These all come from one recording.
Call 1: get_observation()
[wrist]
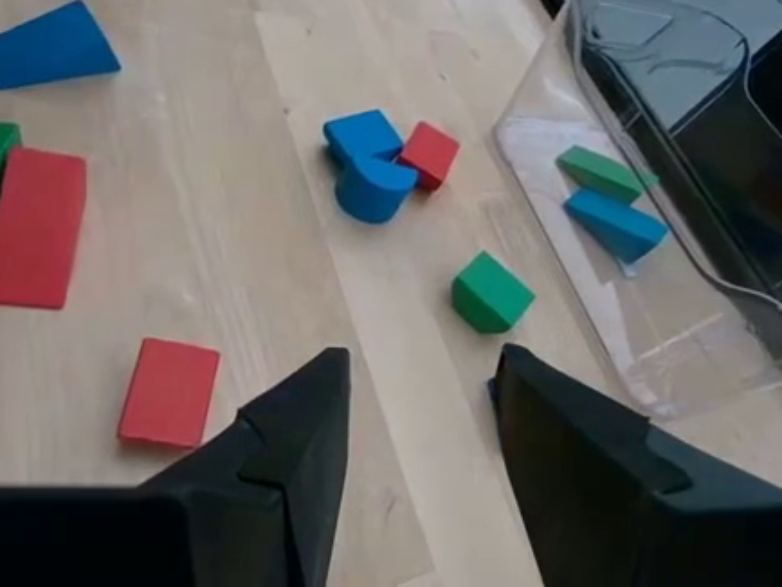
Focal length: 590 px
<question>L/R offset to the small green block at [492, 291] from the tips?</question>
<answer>right by 5.0 cm</answer>
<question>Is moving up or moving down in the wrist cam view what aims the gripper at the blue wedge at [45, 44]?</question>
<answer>up</answer>
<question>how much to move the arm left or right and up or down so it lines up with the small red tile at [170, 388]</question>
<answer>left by 8.7 cm / down by 6.4 cm</answer>
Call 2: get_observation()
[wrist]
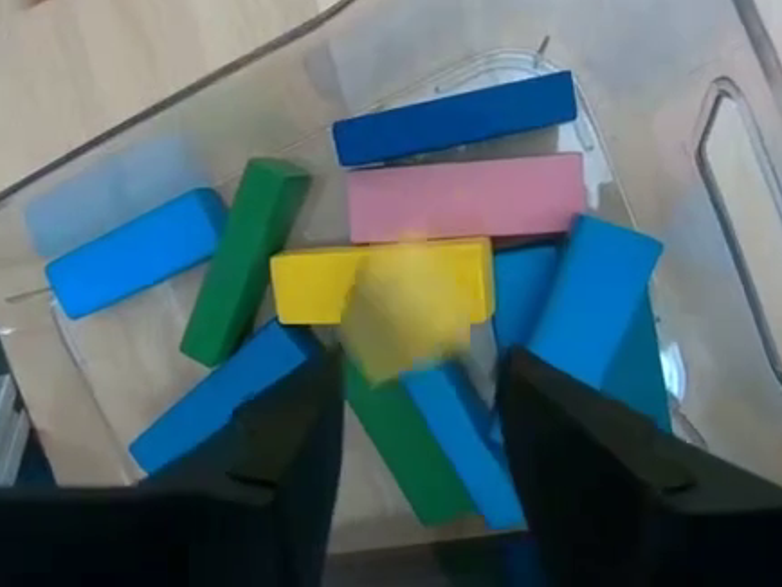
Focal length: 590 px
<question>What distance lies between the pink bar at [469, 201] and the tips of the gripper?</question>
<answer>8.7 cm</answer>
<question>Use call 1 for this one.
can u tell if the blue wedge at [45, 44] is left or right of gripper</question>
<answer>left</answer>
